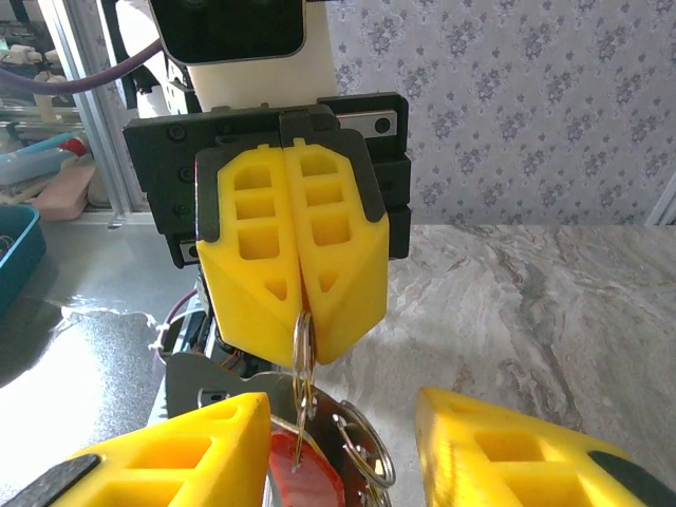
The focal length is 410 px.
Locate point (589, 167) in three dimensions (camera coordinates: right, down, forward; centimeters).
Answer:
(45.6, -15.8, 74.4)

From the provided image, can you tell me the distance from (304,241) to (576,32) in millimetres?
701

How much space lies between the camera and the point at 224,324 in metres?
0.112

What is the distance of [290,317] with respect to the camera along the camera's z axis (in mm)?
94

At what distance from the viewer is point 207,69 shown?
14.2 centimetres

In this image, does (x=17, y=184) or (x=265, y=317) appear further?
(x=17, y=184)

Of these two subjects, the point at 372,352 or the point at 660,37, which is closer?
the point at 372,352

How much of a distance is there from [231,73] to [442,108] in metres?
0.584

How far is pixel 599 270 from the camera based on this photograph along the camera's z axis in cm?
64.2

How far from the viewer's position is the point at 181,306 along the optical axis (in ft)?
1.814

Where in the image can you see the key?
(305, 474)

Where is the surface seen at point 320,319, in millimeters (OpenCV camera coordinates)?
(-4, 15, 94)

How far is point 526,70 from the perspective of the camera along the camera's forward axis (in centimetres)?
63.7

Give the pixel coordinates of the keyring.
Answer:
(303,349)

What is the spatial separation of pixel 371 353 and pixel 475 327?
14.6 cm

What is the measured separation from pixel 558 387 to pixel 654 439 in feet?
0.314

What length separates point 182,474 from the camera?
60mm

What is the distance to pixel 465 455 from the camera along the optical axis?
0.064 metres

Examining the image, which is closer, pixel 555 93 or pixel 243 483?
pixel 243 483
